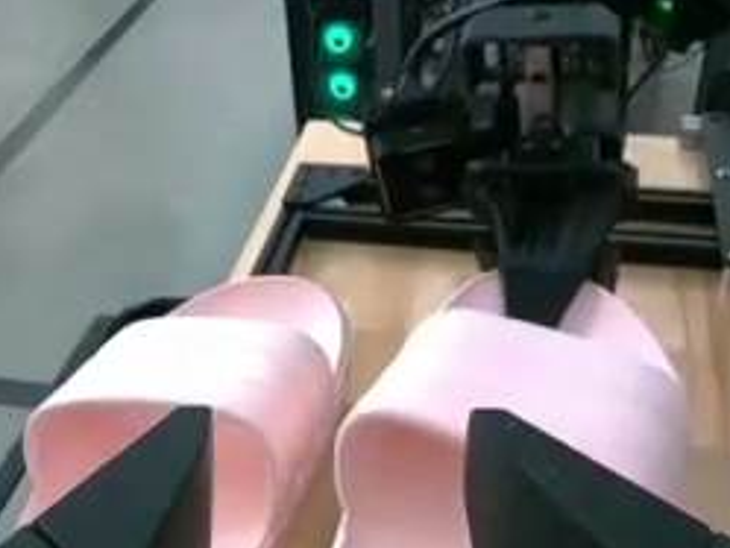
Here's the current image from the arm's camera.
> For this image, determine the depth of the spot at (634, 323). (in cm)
35.2 cm
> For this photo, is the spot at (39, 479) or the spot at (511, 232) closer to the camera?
the spot at (39, 479)
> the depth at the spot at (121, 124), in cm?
286.7 cm
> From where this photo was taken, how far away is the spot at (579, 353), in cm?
32.4 cm
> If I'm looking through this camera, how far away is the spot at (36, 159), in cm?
273.3 cm
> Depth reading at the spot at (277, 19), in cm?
343.5 cm
